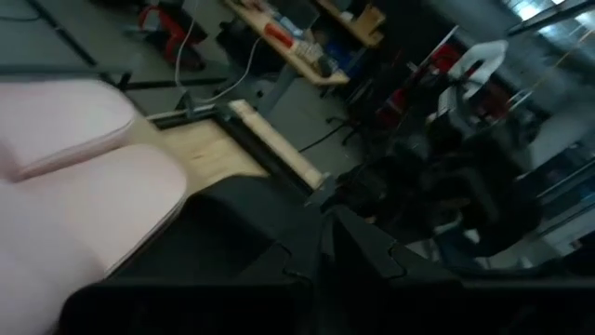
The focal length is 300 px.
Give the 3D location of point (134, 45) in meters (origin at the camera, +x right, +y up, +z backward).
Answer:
(-1.330, 1.007, -2.401)

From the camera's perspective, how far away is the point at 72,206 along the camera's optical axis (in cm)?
20.6

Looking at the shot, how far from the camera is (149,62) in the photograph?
2.364 m

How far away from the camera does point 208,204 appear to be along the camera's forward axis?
0.273 m

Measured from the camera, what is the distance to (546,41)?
3983 millimetres

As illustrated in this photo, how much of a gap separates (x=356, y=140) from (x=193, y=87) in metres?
2.205

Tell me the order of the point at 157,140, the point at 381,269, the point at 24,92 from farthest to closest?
the point at 157,140 > the point at 24,92 > the point at 381,269

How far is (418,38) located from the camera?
3.905 meters

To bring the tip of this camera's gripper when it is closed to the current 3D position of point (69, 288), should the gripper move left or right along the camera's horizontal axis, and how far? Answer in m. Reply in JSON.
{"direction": "left", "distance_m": 0.142}

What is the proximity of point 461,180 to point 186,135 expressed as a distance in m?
0.518

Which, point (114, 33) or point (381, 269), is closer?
point (381, 269)

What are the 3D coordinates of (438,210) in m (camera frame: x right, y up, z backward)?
(0.151, -0.044, -0.326)

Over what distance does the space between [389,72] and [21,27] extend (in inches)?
138.16

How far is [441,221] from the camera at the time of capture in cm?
33.0

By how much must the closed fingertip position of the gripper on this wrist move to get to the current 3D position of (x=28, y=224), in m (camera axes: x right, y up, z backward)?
(-0.160, -0.011, -0.055)

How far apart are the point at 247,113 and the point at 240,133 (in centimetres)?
11.3

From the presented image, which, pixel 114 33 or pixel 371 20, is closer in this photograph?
pixel 114 33

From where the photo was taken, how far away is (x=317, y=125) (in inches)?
138.45

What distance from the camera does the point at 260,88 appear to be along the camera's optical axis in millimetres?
3050

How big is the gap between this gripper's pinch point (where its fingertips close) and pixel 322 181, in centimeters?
69.0

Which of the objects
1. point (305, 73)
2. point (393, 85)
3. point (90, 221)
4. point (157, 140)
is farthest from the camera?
point (393, 85)

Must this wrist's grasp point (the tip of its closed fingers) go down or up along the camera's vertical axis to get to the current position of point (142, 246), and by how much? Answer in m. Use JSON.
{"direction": "down", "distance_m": 0.039}

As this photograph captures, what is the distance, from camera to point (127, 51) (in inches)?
90.10

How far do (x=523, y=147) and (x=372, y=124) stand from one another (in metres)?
3.788

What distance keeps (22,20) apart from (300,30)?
1859 mm

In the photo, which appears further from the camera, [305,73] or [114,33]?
[114,33]

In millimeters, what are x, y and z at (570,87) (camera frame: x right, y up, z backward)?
(3625, 1113, -3983)
